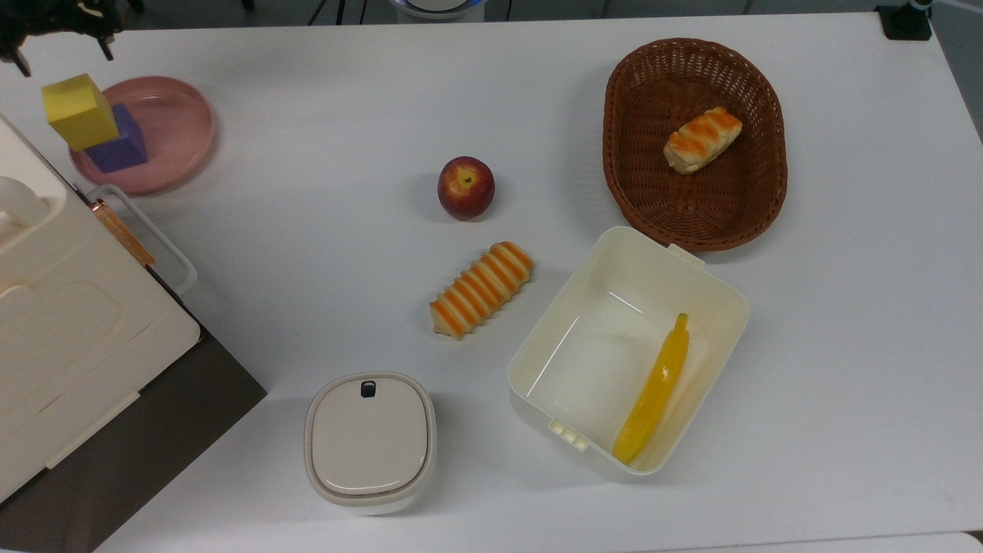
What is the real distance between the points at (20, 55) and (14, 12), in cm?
11.2
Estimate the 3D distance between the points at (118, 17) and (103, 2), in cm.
4.5
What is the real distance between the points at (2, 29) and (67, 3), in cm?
8.8
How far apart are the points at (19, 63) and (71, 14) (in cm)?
9.8
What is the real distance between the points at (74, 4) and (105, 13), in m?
0.03
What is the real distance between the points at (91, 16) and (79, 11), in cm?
1.2
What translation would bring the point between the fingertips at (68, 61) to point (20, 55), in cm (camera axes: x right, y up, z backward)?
-3.7, -0.3, 3.1
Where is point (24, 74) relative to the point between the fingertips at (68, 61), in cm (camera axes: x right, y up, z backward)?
-3.8, -2.1, 2.2
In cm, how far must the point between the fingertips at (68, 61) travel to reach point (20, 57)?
4.9
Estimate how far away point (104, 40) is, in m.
0.81
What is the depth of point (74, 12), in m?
0.76
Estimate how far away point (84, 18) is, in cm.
77.7
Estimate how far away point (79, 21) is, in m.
0.78
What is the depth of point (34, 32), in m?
0.76
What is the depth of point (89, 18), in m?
0.79
